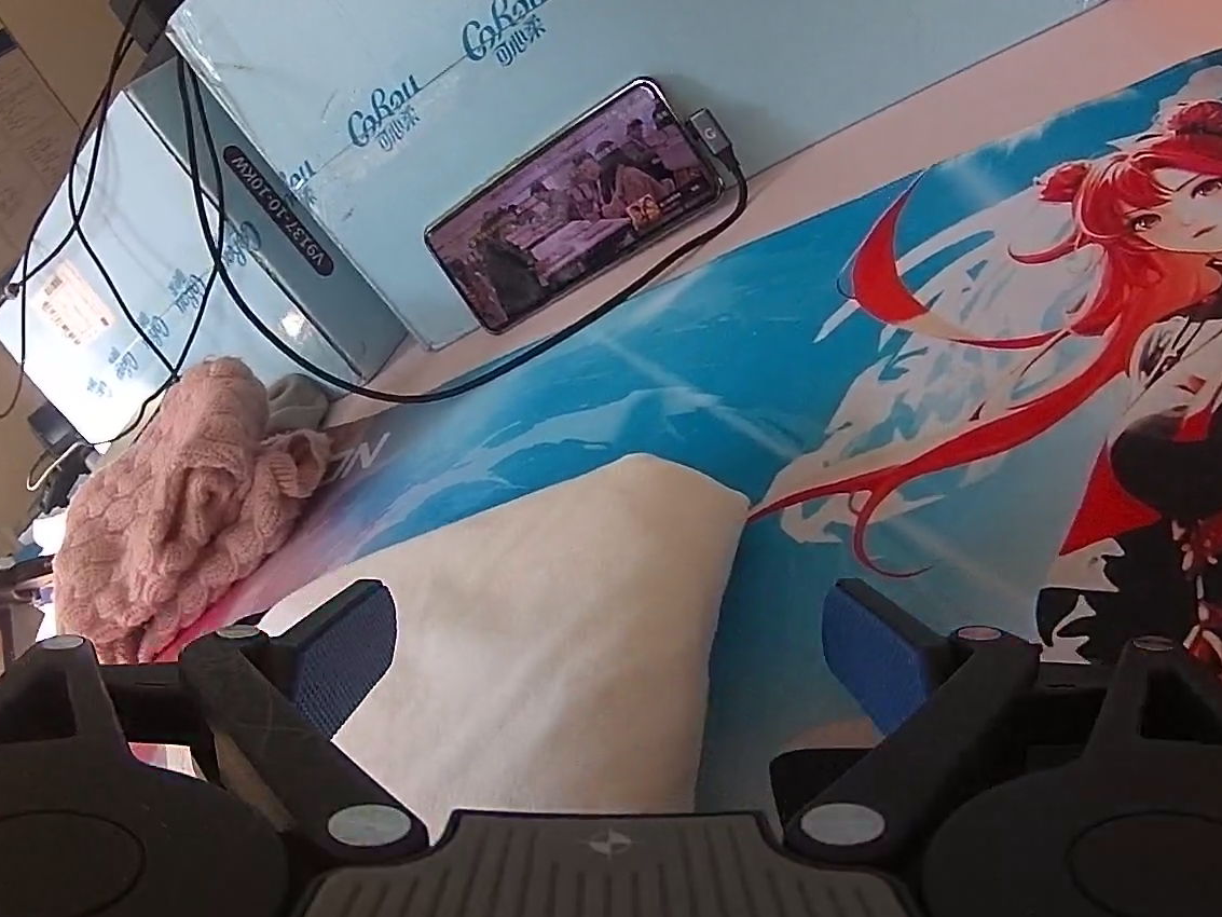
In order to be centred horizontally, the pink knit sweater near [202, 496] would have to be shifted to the right.
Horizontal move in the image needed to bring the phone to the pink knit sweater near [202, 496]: left.
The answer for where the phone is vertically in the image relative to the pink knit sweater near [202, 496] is up.
